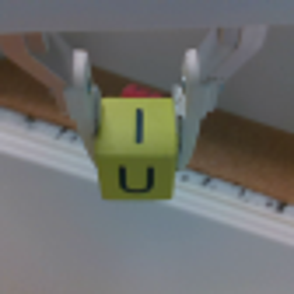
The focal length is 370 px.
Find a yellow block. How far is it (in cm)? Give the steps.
Location: (134, 148)
Endpoints: (96, 148), (176, 148)
Size in pixels = 176 − 96 = 80 px
Real size ≈ 3.7 cm
Distance = focal length × real size ÷ size in pixels = 370 × 3.7 ÷ 80 = 17.1 cm
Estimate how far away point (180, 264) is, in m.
0.255
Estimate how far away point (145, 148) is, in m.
0.169
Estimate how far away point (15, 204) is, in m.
0.258
